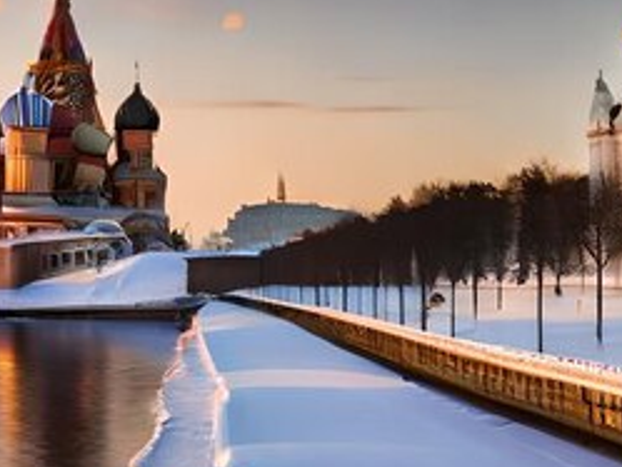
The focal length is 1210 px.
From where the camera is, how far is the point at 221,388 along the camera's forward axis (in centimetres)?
3470

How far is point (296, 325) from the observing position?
6728 centimetres

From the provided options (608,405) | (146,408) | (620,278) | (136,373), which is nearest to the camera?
(608,405)

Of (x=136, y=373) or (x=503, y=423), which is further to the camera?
(x=136, y=373)

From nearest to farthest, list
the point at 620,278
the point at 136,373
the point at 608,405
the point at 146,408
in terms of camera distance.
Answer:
the point at 608,405 < the point at 146,408 < the point at 136,373 < the point at 620,278

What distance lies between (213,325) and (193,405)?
33.8 metres

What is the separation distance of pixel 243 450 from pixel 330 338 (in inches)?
1420

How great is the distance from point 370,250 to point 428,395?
41145 mm

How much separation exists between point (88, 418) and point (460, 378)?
1145 cm

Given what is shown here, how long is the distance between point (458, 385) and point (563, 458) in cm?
1385

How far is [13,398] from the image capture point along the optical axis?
39.3m

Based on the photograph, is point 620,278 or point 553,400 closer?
point 553,400

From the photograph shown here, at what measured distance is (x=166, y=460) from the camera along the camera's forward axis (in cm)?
2431

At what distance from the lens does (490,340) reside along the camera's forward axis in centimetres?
4526

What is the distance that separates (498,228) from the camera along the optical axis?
70.2 meters

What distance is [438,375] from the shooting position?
131ft

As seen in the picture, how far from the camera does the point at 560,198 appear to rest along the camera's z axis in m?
63.2

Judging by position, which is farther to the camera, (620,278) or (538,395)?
(620,278)

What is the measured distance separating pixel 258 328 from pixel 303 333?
2.83 meters

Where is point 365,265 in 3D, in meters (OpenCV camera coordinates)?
(3.48, 2.07, 76.64)

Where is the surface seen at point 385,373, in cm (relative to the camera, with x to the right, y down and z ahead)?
(255, 476, 4111)

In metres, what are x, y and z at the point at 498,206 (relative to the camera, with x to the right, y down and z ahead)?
(11.37, -1.65, 73.56)

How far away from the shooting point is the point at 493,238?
234 ft
